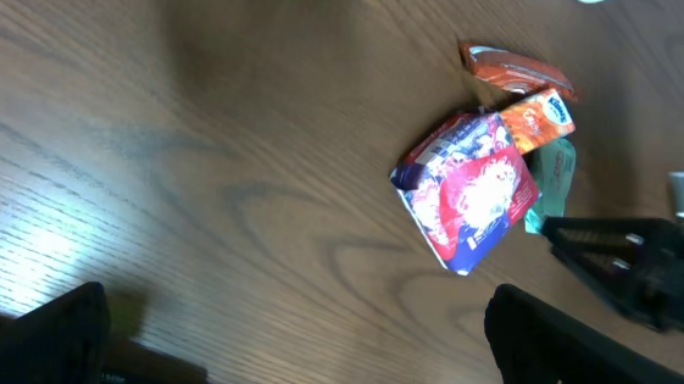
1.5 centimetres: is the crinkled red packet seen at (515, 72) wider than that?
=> Yep.
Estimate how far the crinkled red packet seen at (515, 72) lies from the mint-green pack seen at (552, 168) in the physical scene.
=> Around 12.1 centimetres, point to point.
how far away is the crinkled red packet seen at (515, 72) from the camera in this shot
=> The crinkled red packet seen at (515, 72) sits about 41.6 centimetres away.
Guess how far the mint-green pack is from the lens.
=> Close to 44.3 centimetres.
